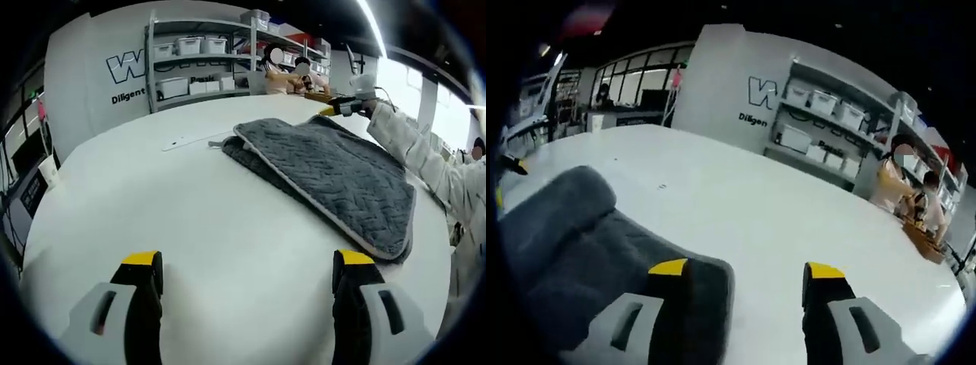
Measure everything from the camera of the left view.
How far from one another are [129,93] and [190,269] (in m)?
2.59

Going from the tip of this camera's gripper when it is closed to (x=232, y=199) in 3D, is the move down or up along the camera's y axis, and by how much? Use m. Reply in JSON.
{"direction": "up", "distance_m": 0.030}

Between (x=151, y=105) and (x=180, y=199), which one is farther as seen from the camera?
(x=151, y=105)

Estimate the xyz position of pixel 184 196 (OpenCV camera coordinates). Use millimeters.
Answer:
(-79, 18, 194)

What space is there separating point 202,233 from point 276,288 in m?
0.09

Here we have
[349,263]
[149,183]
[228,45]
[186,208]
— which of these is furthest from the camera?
[228,45]

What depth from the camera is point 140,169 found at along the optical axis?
0.25 m

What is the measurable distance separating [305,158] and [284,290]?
176 millimetres

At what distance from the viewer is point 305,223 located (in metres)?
0.16

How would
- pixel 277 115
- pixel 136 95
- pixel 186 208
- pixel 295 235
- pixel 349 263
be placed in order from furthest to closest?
pixel 136 95 > pixel 277 115 > pixel 186 208 > pixel 295 235 > pixel 349 263

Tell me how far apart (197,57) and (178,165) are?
202.5 centimetres

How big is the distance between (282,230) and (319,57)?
208.91 inches

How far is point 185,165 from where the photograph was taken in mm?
256

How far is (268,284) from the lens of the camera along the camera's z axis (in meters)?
0.11

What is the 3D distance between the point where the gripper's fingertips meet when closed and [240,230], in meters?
0.03

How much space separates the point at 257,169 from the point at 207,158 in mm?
98

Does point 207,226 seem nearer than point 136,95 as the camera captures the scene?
Yes

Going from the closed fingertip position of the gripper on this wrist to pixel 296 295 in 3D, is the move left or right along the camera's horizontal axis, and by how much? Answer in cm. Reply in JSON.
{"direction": "right", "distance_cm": 4.2}

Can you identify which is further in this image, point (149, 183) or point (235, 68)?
point (235, 68)

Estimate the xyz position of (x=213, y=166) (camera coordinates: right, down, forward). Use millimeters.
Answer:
(-51, -25, 251)

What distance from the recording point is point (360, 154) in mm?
264

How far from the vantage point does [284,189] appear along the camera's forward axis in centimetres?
20.1

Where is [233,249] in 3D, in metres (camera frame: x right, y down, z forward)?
(-0.011, 0.061, 0.136)

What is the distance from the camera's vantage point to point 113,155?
31.2cm

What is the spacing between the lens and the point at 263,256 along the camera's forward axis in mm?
130

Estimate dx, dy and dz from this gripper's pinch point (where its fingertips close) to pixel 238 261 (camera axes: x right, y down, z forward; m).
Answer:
(-0.004, 0.017, 0.003)

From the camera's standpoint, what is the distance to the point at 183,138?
358mm
